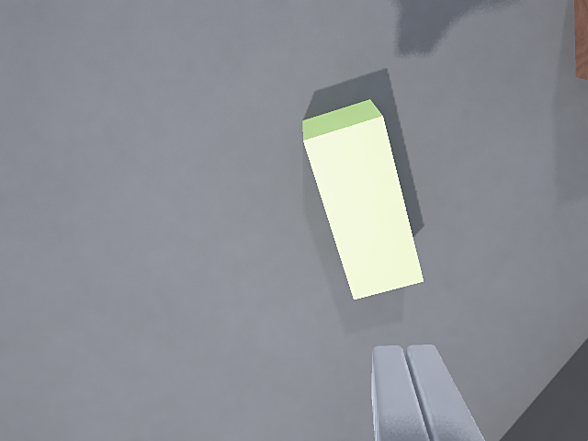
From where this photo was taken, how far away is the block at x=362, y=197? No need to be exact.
About 20 centimetres from the camera.
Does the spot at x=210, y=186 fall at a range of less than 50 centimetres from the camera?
yes
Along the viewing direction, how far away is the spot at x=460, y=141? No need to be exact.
Roughly 23 centimetres.
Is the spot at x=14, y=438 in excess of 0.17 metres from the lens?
yes
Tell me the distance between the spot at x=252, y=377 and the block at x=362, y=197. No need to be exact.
My estimate is 14 centimetres.
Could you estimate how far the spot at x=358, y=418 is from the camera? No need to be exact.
About 30 centimetres from the camera.
